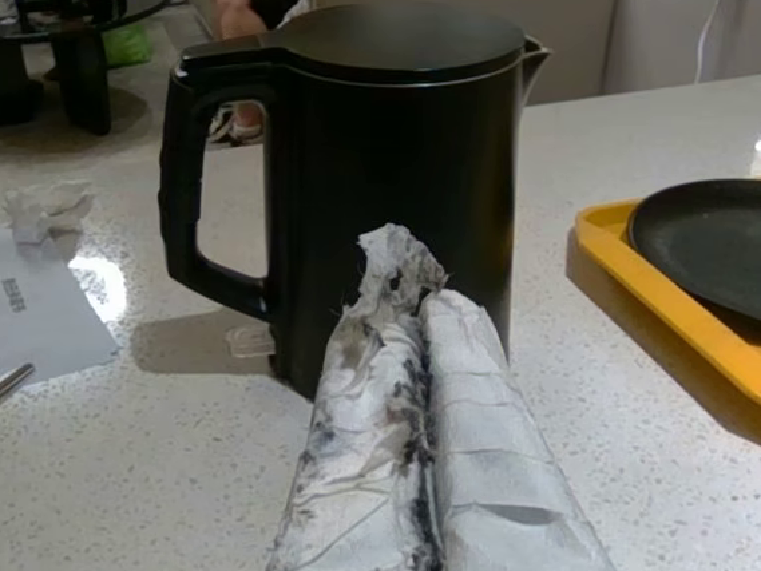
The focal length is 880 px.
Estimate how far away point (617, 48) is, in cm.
226.6
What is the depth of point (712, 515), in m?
0.41
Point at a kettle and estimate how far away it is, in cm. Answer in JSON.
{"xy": [384, 171], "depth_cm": 39.6}
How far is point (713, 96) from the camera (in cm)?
85.1
